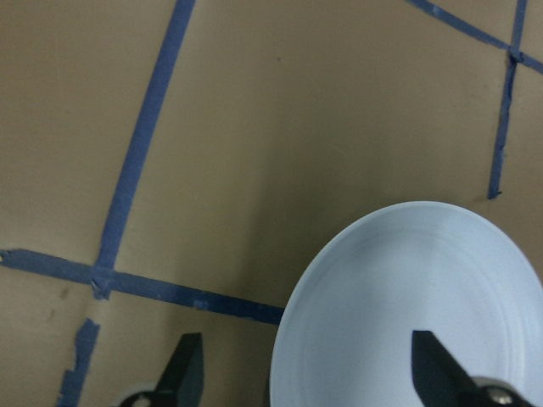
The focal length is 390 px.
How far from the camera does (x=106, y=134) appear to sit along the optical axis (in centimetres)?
21.3

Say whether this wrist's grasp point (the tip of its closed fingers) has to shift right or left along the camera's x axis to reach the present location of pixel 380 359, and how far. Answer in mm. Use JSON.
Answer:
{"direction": "right", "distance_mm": 52}

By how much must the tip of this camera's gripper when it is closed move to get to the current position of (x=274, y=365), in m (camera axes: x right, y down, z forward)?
(-0.012, 0.029, 0.051)

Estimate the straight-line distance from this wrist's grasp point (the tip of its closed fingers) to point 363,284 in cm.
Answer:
9.0

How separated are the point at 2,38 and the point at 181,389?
7.93 inches

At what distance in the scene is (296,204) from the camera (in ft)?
0.784

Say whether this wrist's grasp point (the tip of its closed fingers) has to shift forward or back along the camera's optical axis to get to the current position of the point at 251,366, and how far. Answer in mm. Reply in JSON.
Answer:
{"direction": "forward", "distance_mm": 62}

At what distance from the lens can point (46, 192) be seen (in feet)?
0.663

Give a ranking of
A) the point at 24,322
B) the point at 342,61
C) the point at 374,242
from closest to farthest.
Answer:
the point at 24,322 → the point at 374,242 → the point at 342,61

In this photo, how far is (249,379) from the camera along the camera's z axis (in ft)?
0.725

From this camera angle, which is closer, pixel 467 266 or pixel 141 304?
pixel 141 304

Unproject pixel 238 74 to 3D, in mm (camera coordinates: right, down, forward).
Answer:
(-21, -79, 237)

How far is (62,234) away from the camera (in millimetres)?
202

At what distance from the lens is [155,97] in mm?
222

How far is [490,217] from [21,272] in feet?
0.955

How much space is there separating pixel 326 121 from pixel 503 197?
5.65 inches

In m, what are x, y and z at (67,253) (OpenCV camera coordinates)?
(-0.106, 0.025, 0.202)

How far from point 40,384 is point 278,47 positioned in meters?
0.228

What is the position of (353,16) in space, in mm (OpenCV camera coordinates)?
(53, -126, 264)

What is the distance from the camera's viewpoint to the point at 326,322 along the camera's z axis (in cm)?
23.1

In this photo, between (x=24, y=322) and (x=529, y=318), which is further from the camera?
(x=529, y=318)

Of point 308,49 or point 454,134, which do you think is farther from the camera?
point 454,134

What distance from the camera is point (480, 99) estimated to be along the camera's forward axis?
0.939 ft

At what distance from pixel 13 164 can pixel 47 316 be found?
79 millimetres

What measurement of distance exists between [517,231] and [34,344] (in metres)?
0.310

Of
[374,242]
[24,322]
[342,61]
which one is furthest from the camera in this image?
[342,61]

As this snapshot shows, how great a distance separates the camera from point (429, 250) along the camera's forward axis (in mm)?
254
